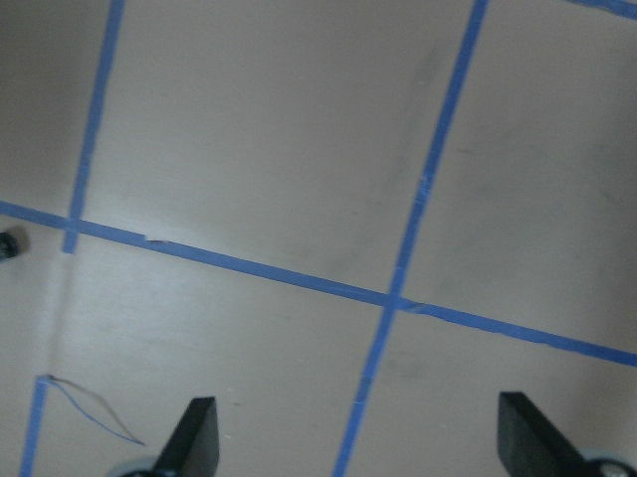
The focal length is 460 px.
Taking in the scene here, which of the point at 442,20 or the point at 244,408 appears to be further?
the point at 244,408

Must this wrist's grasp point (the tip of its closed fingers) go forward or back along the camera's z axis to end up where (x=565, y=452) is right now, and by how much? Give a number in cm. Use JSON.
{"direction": "back", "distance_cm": 5.0}

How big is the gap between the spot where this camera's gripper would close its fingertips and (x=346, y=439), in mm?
232

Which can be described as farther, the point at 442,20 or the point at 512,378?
the point at 512,378

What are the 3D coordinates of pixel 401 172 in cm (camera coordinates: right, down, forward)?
(5.9, -4.8, 33.5)

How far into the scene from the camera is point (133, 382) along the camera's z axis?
36.3 centimetres

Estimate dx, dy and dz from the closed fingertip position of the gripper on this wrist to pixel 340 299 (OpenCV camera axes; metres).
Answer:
(0.004, -0.011, 0.190)

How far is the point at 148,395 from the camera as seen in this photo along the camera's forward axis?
0.364 metres

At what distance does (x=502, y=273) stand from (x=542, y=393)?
0.102 m

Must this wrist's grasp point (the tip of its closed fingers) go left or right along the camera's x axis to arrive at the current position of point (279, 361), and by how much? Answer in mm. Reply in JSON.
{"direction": "left", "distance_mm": 44}

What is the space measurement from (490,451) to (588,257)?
0.558 feet

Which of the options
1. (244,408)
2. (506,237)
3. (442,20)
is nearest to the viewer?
(442,20)

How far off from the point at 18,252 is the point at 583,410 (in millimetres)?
452

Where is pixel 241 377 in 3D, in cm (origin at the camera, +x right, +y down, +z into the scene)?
(-6.2, 10.8, 36.1)

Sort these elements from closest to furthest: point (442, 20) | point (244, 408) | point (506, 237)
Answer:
point (442, 20)
point (506, 237)
point (244, 408)

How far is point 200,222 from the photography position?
1.125 ft

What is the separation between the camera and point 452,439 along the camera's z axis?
36.6 cm

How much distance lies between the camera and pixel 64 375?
36.3 cm

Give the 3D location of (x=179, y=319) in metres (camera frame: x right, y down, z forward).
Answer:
(-0.108, 0.062, 0.354)

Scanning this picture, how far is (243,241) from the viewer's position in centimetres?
34.5

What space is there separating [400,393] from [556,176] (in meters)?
0.200

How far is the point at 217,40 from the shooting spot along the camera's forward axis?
0.323 m

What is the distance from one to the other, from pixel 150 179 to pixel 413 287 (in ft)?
0.689

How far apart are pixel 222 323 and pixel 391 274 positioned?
0.440 feet

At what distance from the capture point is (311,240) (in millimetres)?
344

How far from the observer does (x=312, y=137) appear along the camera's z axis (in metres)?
0.332

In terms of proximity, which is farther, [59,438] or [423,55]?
[59,438]
